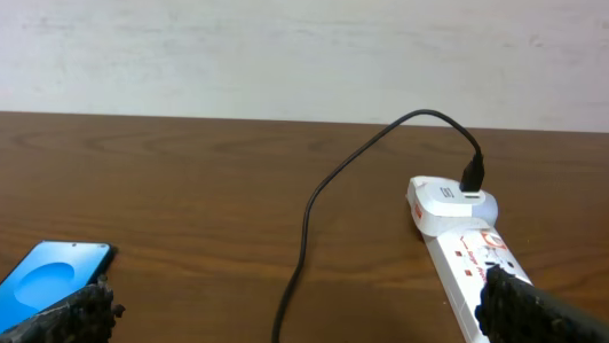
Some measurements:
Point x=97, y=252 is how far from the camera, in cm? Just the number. 32.0
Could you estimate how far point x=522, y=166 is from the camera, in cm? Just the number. 51.5
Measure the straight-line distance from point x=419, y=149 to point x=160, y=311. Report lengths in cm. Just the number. 40.9
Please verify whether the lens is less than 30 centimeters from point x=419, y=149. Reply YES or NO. NO
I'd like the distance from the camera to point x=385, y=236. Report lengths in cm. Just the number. 37.6
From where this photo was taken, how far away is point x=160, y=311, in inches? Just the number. 11.2
